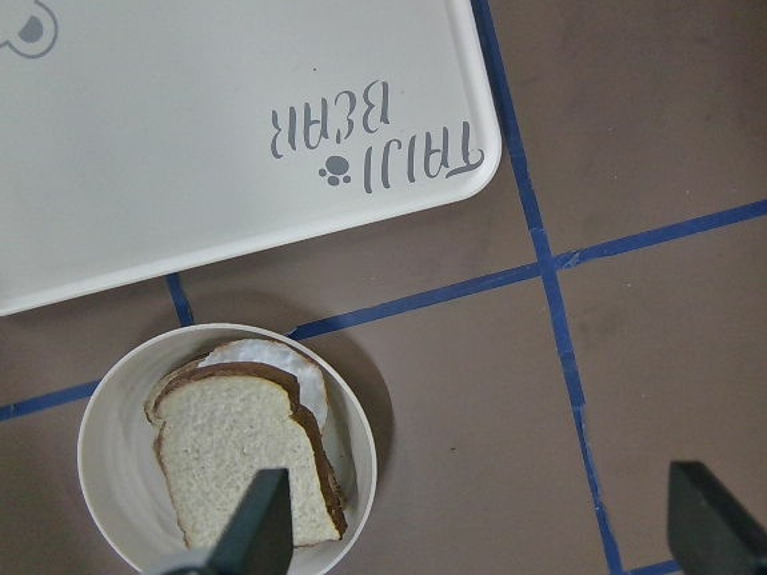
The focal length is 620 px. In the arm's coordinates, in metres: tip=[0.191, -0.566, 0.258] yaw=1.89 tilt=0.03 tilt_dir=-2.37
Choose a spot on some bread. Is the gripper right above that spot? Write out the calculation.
Bread: at (232, 420)
Spot straight below the gripper: (452, 306)
Error right in the picture ≈ -0.138 m
Error up in the picture ≈ -0.060 m
Picture right, in the arm's axes = (cos(yaw), sin(yaw)) = (cos(1.89), sin(1.89)) = (-0.314, 0.949)
Picture up, in the arm's axes = (-sin(yaw), cos(yaw)) = (-0.949, -0.314)
Move = error right × picture right + error up × picture up = -0.138 × (-0.314, 0.949) + (-0.060) × (-0.949, -0.314) = (0.100, -0.112) m
Goal = tip + move = (0.191, -0.566) + (0.100, -0.112) = (0.291, -0.678) m
Distance to move = √(0.100² + (-0.112)²) = 0.150 m
Lined up (within 0.02 m)? 0.150 ≥ 0.02, so no
